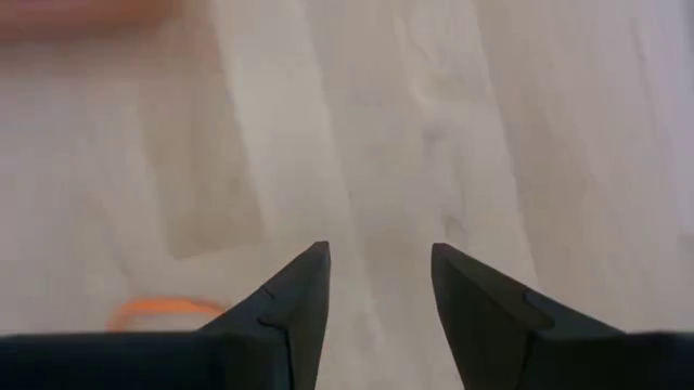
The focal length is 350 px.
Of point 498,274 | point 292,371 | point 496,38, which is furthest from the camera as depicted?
point 496,38

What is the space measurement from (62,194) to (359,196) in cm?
14.7

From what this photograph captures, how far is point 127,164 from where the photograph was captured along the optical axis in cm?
17.4

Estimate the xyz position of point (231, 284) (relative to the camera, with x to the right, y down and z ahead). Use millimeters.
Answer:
(-59, 44, 179)

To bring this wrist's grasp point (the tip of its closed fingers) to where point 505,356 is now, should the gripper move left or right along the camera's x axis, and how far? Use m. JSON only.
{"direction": "right", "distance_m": 0.019}

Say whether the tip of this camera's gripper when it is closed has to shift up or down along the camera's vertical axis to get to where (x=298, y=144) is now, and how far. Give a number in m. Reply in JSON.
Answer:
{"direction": "up", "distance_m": 0.046}

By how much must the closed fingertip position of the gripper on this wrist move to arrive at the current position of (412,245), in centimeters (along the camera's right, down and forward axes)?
(2.4, 0.8, 8.1)

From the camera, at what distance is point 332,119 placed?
186mm

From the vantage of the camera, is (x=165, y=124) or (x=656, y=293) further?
(x=656, y=293)

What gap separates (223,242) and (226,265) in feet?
0.040

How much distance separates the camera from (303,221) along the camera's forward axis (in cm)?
18.4

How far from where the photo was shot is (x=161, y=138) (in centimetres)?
17.6

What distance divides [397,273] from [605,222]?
128mm

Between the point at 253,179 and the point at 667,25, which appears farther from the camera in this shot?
the point at 667,25

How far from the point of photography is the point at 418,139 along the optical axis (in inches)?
7.53

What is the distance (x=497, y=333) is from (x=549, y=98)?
0.179 meters

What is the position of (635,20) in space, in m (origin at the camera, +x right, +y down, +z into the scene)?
(0.172, -0.106, 0.208)

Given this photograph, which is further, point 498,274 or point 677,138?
point 677,138

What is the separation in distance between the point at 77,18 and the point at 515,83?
0.224m

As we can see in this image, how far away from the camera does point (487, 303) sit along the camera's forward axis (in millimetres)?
71

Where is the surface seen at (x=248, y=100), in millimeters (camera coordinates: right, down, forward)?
(-51, -50, 181)

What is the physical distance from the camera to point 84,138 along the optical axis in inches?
6.74

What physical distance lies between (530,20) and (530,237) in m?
0.125

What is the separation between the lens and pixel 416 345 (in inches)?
7.48

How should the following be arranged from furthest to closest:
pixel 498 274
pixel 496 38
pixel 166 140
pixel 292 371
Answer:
pixel 496 38 > pixel 166 140 > pixel 498 274 > pixel 292 371

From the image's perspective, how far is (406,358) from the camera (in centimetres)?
18.9

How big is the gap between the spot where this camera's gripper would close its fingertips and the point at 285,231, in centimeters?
8.5
